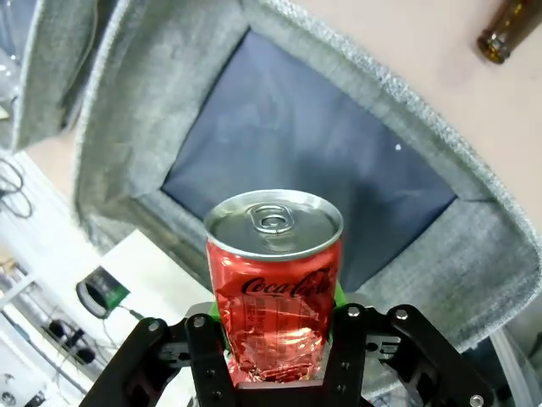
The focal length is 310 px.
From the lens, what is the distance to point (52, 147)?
0.311 metres

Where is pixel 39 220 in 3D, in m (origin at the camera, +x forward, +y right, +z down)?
(0.531, -0.479, 0.016)

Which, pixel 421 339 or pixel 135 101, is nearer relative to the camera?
pixel 421 339

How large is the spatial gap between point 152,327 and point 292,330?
0.051 metres

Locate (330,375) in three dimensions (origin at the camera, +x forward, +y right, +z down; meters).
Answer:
(0.080, 0.019, 0.047)

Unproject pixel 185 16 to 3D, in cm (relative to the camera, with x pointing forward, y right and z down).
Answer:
(18.9, -5.8, -14.3)

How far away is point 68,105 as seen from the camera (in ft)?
0.851

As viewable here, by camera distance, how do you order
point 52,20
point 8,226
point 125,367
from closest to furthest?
point 125,367 < point 52,20 < point 8,226

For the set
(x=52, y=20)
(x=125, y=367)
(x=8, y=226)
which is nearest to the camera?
(x=125, y=367)

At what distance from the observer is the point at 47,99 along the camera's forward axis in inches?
8.94

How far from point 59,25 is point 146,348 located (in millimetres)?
257

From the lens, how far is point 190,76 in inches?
9.02

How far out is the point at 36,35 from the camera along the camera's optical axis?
0.163 metres

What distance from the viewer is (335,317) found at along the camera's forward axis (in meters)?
0.107

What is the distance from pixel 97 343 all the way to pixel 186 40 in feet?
2.373

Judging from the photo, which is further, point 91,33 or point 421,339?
point 91,33

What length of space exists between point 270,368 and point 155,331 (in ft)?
0.153

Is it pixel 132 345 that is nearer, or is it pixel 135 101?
pixel 132 345

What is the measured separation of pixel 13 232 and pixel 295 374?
79.8cm

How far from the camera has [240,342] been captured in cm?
10.8

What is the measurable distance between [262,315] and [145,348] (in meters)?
0.043

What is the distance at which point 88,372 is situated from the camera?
592 mm

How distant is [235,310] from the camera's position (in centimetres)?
10.4
